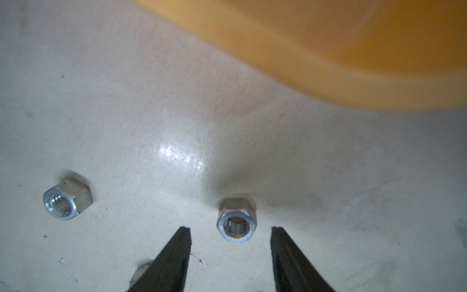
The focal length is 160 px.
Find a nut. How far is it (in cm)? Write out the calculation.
Location: (67, 199)
Opposite edges: (58, 184), (77, 215)
Size in the image = √((77 - 58)² + (215 - 184)²) = 36 px
Physical size ≈ 2.4 cm
Distance = focal length × physical size / size in the image = 160 × 2.4 / 36 = 10.7 cm
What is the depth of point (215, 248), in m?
0.130
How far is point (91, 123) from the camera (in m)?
0.108
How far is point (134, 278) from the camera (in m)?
0.135
